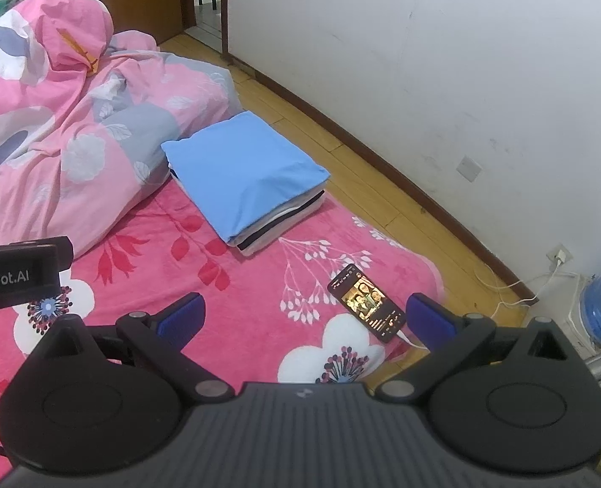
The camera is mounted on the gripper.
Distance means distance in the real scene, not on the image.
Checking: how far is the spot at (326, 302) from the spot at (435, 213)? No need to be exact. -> Best guess: 998 millimetres.
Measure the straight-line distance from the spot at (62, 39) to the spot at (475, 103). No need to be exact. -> I get 1294 millimetres.
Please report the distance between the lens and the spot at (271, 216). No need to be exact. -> I'd say 586 millimetres.
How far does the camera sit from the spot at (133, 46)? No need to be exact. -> It's roughly 802 millimetres from the lens.
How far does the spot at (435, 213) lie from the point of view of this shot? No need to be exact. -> 1365 millimetres, roughly.
